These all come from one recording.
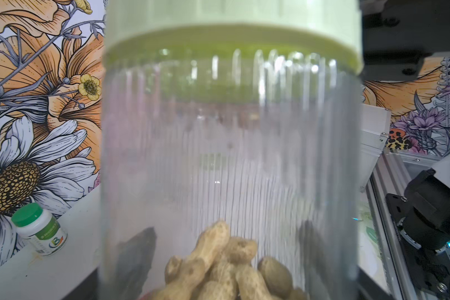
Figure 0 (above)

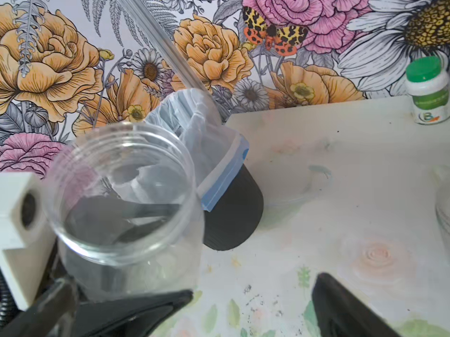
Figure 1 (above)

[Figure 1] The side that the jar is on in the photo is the right.
